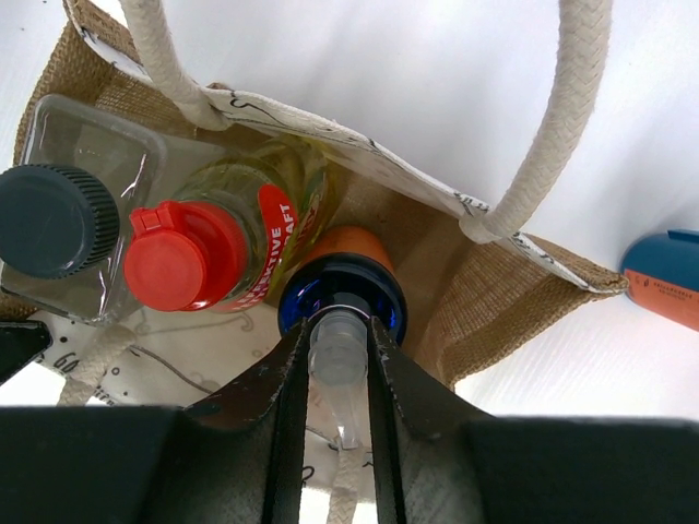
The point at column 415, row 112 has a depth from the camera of 0.288 m.
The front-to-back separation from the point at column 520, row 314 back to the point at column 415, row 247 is 0.138 m.
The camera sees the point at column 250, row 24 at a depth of 0.278 m.
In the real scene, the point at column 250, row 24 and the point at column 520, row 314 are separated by 0.247 m, point to point.
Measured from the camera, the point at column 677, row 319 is 0.257 m away.
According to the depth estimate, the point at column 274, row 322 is 0.255 m from the camera.
